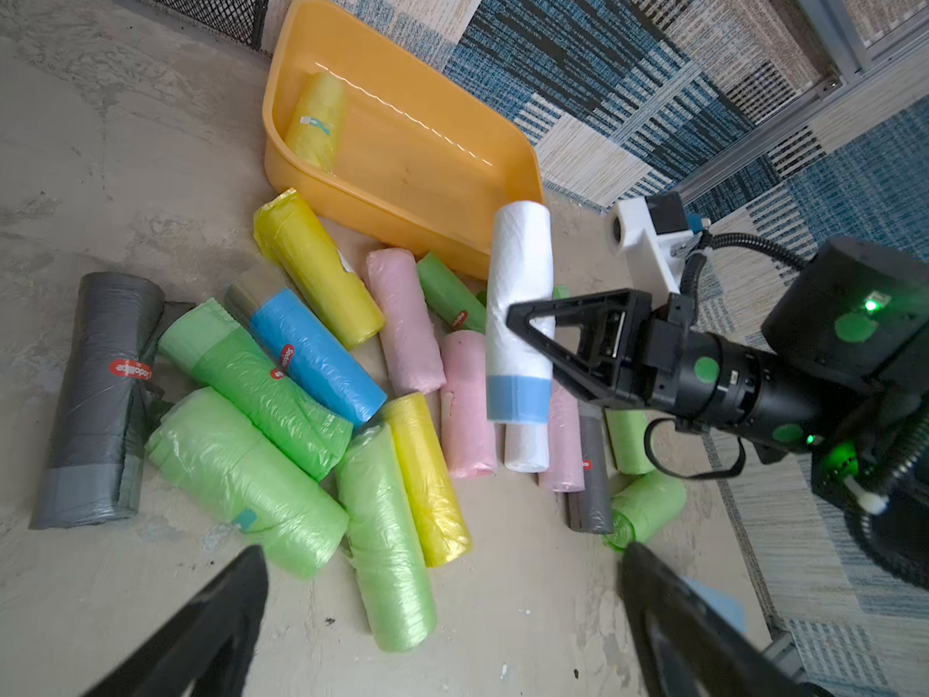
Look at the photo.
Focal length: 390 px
- the yellow roll seen at <292, 238> left-right relation to gripper: left
- the green roll seen at <207, 448> distance from fingertips: 20.6 cm
- the yellow roll seen at <292, 238> distance along gripper axis: 27.0 cm
